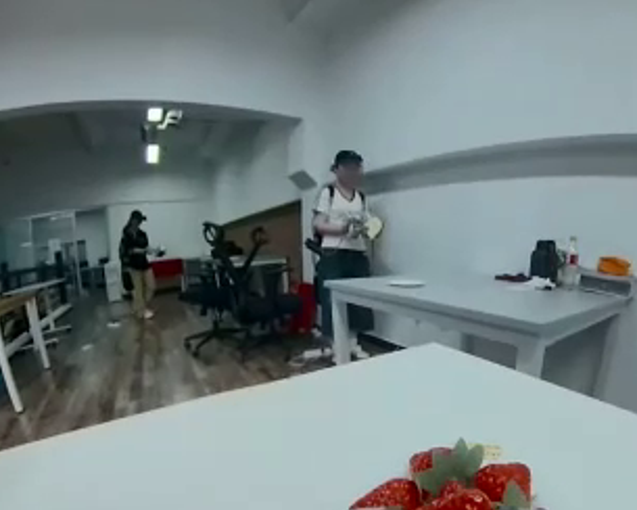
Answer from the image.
Input: Find the distance between the surface at (502, 266) and the camera.
a. 3.08 m
b. 1.62 m
Output: b
Input: Say whether the surface at (496, 247) is located less than 4 m from the camera that shot this.
a. Yes
b. No
Output: a
Input: I want to know how far the surface at (391, 201) is from the camera.
a. 2.52 m
b. 1.64 m
Output: a
